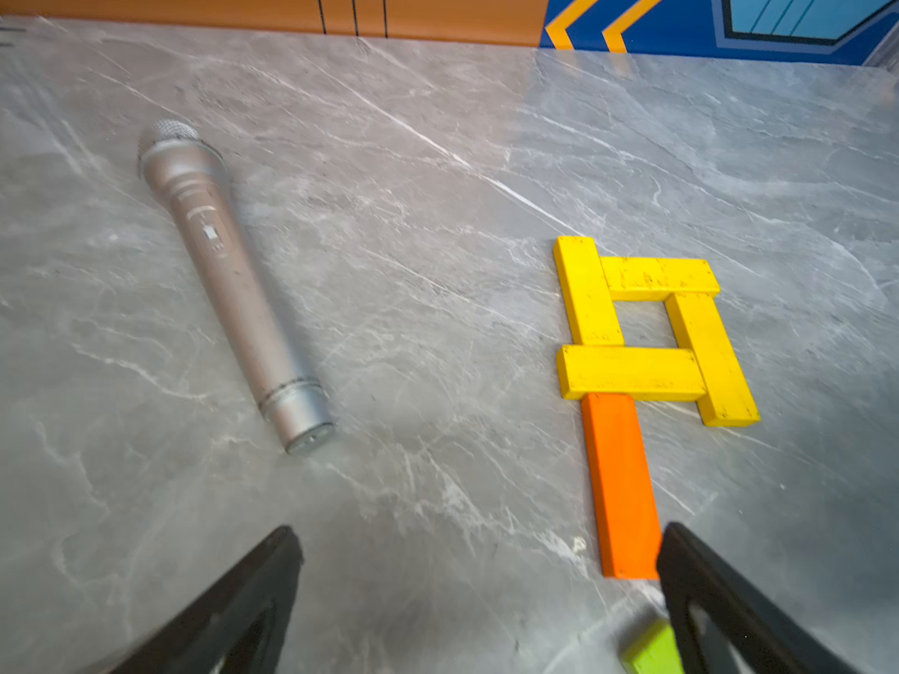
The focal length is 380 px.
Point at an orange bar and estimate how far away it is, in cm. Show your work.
Pixel: (618, 485)
Edges: (592, 490), (651, 482)
Span in pixels = √((651 − 592)² + (490 − 482)²) = 60 px
True span ≈ 3.2 cm
Depth = focal length × true span ÷ span in pixels = 380 × 3.2 ÷ 60 = 20.3 cm
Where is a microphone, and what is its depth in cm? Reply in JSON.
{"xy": [229, 280], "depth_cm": 21.2}
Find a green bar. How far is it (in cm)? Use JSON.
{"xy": [650, 649], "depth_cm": 17.1}
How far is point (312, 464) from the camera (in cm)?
20.1
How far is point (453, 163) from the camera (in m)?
0.34
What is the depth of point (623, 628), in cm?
18.3
